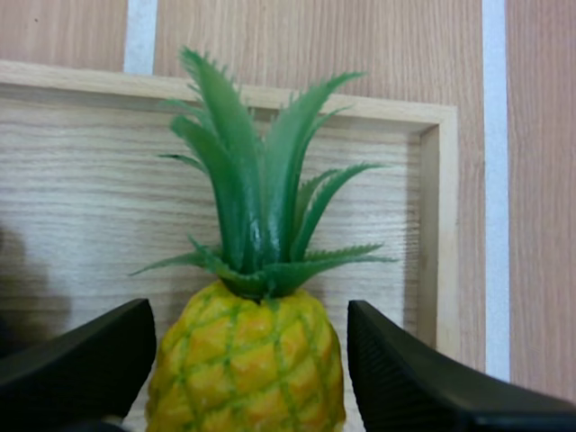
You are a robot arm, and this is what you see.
Prompt: Depth to the pineapple near (247, 369), please.
(A) 84 mm
(B) 10 mm
(C) 20 mm
(D) 41 mm
Response: A

Prompt: Please determine how far apart the pineapple near (247, 369) and the surface at (174, 65) are.
(A) 447 mm
(B) 69 mm
(C) 129 mm
(D) 240 mm
Response: C

Prompt: What's the 3D distance the surface at (64, 418) to the surface at (485, 141)?
(A) 105 mm
(B) 185 mm
Response: B

Prompt: Okay, the surface at (485, 141) versus the surface at (427, 284): which one's closer to the camera?
(A) the surface at (485, 141)
(B) the surface at (427, 284)
Response: B

Prompt: What is the depth value of the surface at (235, 408)?
(A) 294 mm
(B) 125 mm
(C) 192 mm
(D) 82 mm
Response: D

Prompt: Give the 3D distance separating the surface at (427, 284) and the surface at (235, 408).
(A) 181 mm
(B) 46 mm
(C) 23 mm
(D) 91 mm
Response: D

Prompt: what is distance between the surface at (518, 48) and the surface at (197, 331)
(A) 194 mm
(B) 384 mm
Response: A

